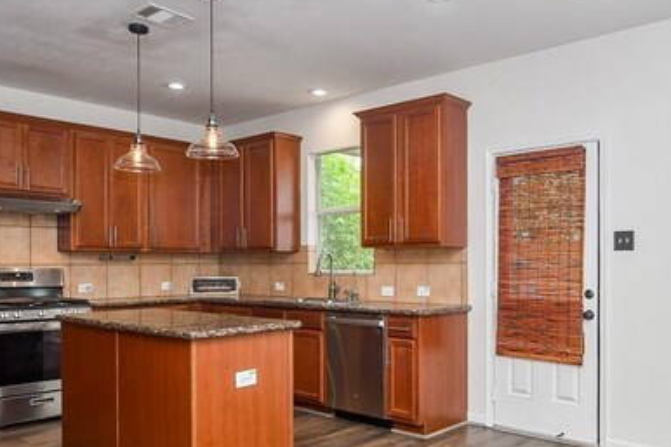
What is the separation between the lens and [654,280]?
12.3ft

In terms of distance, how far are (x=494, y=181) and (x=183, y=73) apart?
2.66 m

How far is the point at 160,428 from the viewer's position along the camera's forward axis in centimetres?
329

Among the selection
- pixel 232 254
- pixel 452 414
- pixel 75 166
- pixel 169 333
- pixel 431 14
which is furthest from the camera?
pixel 232 254

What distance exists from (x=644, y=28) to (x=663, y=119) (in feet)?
2.01

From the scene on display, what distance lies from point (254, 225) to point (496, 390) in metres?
2.98

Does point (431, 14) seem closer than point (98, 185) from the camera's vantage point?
Yes

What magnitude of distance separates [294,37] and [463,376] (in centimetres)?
278

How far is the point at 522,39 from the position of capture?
4.25m

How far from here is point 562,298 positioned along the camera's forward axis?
421cm

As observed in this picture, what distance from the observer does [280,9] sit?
3.92 metres

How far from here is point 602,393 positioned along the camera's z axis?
13.0 ft

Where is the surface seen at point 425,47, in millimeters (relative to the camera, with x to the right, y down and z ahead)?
(653, -1253, 4516)

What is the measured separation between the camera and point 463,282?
4853 mm

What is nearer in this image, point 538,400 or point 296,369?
point 538,400

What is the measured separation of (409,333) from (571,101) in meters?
1.99

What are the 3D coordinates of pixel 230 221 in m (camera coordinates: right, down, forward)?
(-1.07, -0.01, 6.68)

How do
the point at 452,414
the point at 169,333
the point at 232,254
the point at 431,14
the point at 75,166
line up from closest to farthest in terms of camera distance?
the point at 169,333
the point at 431,14
the point at 452,414
the point at 75,166
the point at 232,254

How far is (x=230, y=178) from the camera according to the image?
6.71 meters

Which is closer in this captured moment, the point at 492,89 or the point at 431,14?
the point at 431,14

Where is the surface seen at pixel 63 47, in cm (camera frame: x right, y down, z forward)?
(-190, -123, 476)

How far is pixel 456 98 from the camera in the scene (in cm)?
482

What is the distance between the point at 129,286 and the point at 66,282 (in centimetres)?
61
